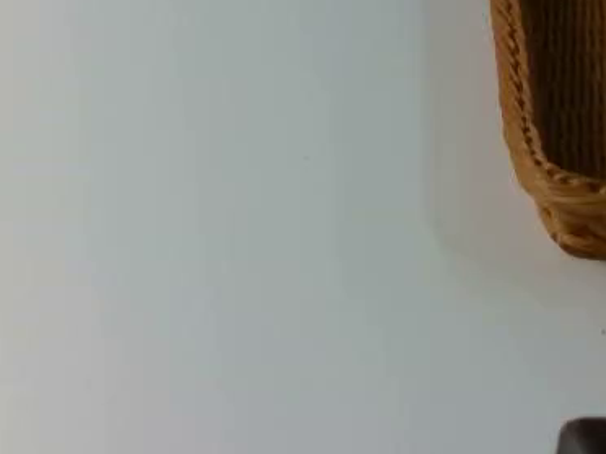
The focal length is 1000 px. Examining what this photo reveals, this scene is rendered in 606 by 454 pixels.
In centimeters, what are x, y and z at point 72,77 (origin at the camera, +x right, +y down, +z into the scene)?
(-13.7, -8.9, 58.8)

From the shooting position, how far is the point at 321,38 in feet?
1.996

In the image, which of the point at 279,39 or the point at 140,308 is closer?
the point at 140,308

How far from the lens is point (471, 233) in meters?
0.508

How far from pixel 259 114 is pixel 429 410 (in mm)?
205

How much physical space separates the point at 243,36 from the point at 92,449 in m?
0.284

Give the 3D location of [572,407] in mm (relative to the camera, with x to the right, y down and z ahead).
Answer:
(117, 79, 446)

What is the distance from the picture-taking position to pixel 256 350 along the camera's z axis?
1.522 feet

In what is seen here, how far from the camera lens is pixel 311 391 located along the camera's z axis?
45.1cm

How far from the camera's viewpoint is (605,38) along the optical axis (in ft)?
1.959

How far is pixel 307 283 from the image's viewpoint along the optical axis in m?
0.488

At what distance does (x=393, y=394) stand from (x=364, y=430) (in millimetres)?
22

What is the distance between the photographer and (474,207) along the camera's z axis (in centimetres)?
51.9

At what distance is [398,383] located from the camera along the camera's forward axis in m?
0.453

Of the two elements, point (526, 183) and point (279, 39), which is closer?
point (526, 183)

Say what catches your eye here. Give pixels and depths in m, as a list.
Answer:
- basket [512, 36]: 0.514 m

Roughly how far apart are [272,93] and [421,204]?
0.383 feet
